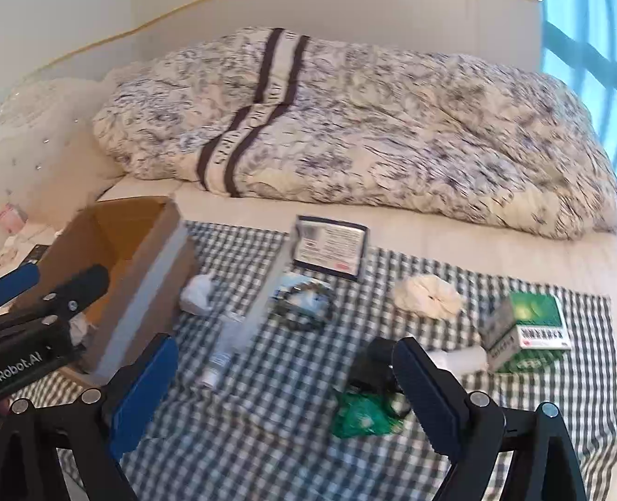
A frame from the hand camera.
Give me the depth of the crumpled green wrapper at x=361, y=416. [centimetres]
25.7 centimeters.

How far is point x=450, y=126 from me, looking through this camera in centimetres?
58.1 centimeters.

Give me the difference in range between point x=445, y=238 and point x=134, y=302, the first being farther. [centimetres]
17.5 centimeters.

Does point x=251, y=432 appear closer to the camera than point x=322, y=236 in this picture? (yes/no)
Yes.

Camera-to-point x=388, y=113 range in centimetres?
65.7 centimeters.

